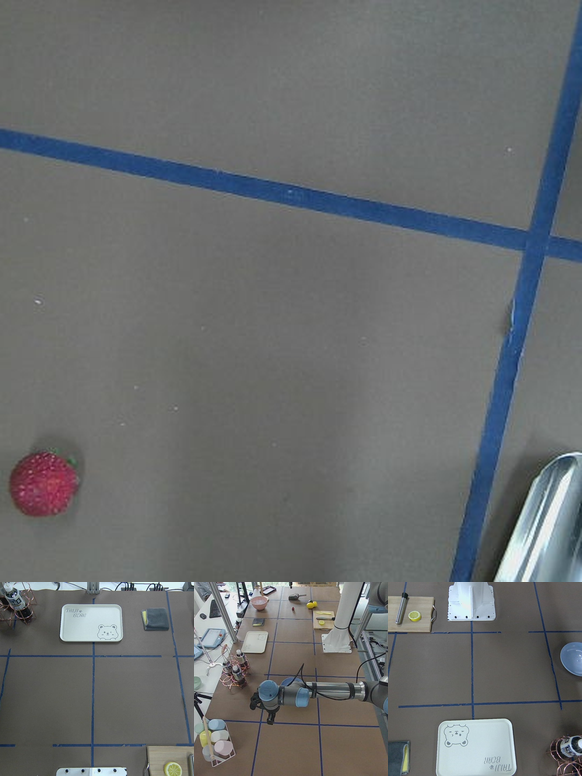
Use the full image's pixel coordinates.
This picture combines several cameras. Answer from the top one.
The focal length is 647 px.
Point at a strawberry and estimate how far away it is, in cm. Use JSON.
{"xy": [45, 484], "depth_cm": 31.2}
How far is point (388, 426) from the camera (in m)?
0.322
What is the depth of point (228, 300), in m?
0.327
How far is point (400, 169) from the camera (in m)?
0.317
